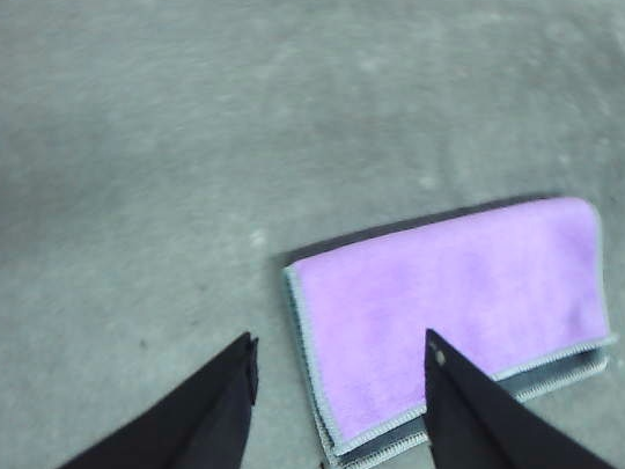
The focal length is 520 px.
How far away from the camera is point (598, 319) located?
377 mm

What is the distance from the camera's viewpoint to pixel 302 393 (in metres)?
0.313

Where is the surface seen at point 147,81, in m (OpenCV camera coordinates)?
(-0.096, -0.089, 0.312)

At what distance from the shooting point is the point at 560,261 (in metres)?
0.368

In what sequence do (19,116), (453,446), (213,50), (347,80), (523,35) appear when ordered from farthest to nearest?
(523,35) → (347,80) → (213,50) → (19,116) → (453,446)

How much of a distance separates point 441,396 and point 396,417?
227 millimetres

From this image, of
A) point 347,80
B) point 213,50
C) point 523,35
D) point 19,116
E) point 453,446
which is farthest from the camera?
point 523,35

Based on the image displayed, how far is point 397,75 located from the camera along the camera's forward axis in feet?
1.202

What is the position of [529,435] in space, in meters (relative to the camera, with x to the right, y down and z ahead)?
(0.034, 0.031, 0.081)

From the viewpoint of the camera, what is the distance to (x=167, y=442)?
0.081 meters

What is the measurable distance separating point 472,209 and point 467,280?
0.188 ft

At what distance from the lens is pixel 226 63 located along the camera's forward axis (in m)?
0.329

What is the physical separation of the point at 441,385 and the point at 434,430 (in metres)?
0.013

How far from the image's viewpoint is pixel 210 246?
309mm

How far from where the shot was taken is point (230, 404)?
0.101 m

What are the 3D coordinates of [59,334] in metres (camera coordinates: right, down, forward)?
(-0.130, 0.051, 0.280)

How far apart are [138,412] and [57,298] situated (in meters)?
0.073

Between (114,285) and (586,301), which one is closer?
(114,285)

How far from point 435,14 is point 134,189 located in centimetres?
25.0

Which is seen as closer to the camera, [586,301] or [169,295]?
[169,295]

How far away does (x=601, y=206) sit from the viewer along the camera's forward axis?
410mm

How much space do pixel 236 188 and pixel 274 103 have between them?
2.42 inches

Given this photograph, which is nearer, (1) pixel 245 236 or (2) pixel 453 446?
(2) pixel 453 446
